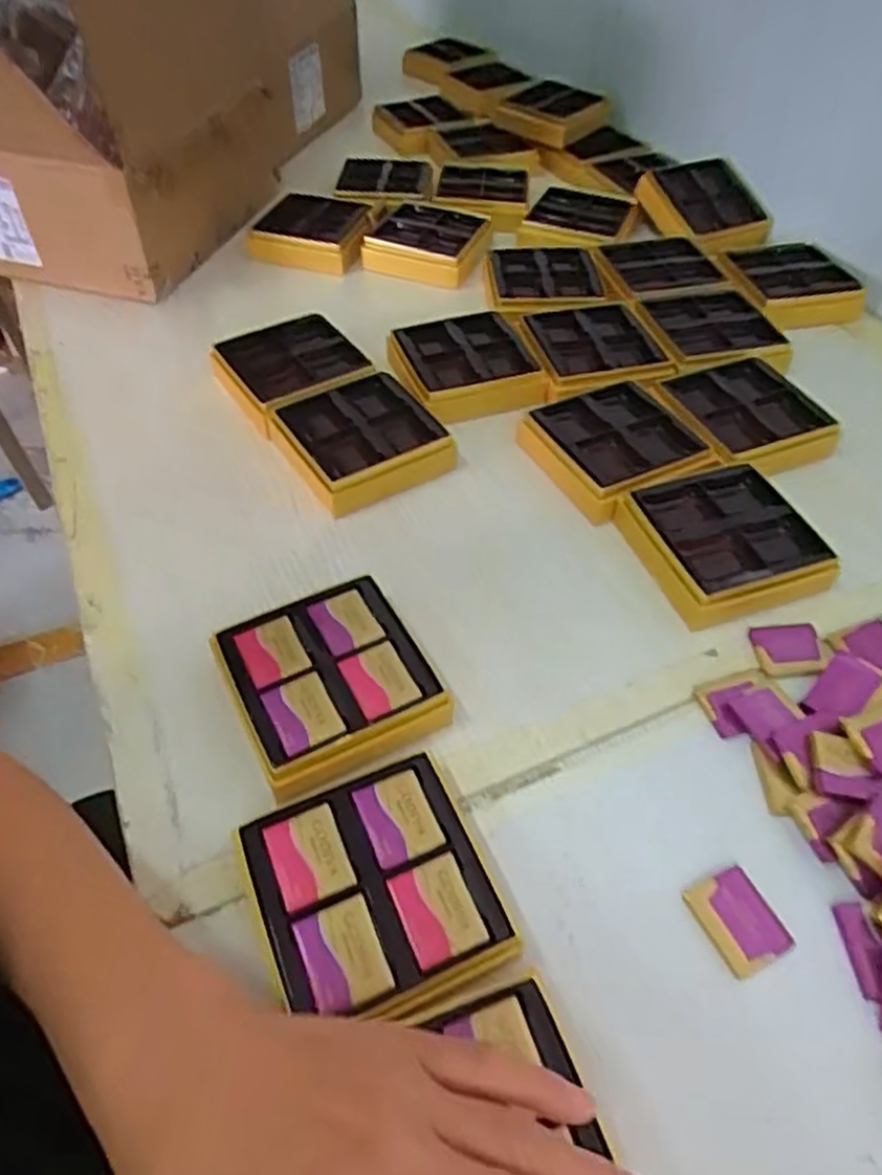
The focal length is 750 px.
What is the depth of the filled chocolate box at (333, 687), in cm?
39.3
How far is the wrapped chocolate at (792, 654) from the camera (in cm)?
42.0
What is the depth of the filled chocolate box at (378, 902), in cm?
32.6
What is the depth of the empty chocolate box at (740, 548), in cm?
46.0
